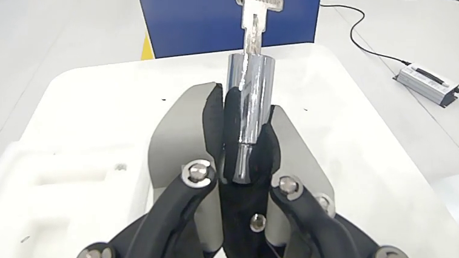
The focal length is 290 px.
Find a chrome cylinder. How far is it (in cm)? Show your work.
Pixel: (251, 72)
Edges: (240, 183), (252, 53)
Span in pixels = √((252 − 240)² + (183 − 53)²) = 131 px
Actual span ≈ 5.0 cm
Distance from the camera = focal length × actual span / span in pixels = 290 × 5.0 / 131 = 11.1 cm
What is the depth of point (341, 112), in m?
0.495
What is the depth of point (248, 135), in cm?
10.8
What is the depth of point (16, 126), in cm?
132.4
